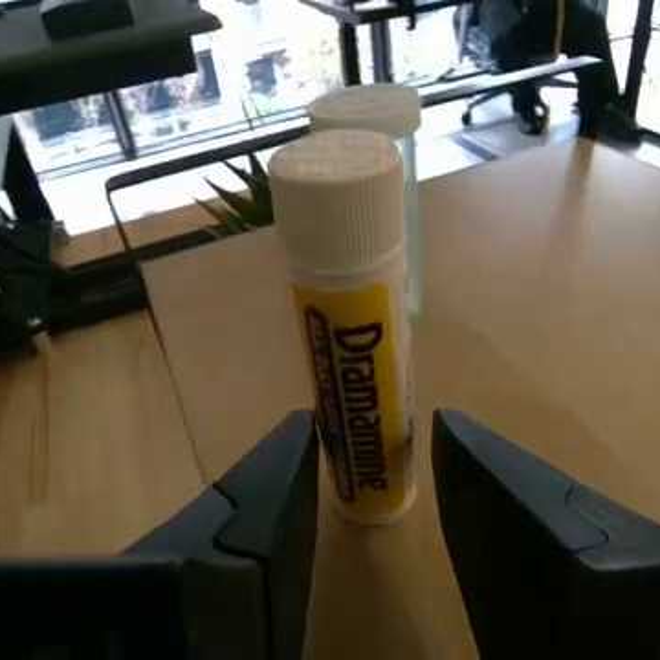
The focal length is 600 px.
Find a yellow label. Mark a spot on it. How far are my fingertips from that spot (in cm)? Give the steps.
Where the fingertips would meet: at (385, 433), depth ≈ 10.9 cm
Yellow label: at (345, 318), depth ≈ 8.4 cm
Forward = object depth - fingertip depth = 8.4 - 10.9 = -2.5 cm
Right of the fingertips ≈ -0.8 cm
Down from the fingertips ≈ -2.1 cm
Total distance = √(forward² + right² + down²) = √((-2.5)² + (-0.8)² + (-2.1)²) = 3.4 cm
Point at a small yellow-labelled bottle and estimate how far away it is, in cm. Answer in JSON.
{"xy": [338, 186], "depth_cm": 7.2}
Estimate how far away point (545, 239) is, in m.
0.20
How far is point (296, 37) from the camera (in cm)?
335.9
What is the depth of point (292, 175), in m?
0.07
